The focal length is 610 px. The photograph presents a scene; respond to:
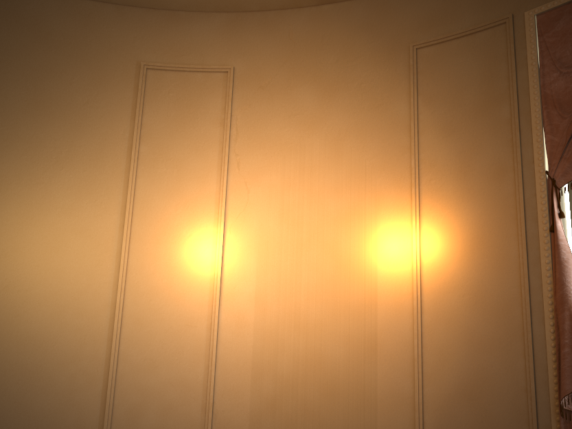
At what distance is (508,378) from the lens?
11.1 feet

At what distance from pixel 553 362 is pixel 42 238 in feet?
10.9

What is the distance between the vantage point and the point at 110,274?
4.23 m

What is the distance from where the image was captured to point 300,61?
15.2 feet

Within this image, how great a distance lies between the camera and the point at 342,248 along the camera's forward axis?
411 centimetres

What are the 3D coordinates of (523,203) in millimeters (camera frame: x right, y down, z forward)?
(1396, -64, 3575)

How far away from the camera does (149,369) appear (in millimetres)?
4076

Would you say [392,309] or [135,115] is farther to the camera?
[135,115]

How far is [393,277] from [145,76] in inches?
94.5

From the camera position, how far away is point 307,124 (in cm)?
447

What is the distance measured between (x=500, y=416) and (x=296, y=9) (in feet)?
10.7

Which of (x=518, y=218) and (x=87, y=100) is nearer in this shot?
(x=518, y=218)

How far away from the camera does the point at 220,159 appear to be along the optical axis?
4500 mm

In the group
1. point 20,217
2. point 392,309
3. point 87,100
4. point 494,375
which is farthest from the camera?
point 87,100

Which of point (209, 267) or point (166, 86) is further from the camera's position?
point (166, 86)

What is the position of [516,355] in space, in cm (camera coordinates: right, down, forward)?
(130, 80, 340)

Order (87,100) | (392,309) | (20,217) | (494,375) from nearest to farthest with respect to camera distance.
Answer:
(494,375) → (392,309) → (20,217) → (87,100)

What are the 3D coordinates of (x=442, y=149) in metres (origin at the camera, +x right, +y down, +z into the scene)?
(1.02, -0.42, 4.00)

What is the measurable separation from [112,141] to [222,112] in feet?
2.72

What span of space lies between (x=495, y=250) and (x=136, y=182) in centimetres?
251

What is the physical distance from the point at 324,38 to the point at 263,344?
2.31 m

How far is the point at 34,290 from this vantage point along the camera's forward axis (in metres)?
4.10

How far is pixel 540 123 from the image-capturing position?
3642 mm
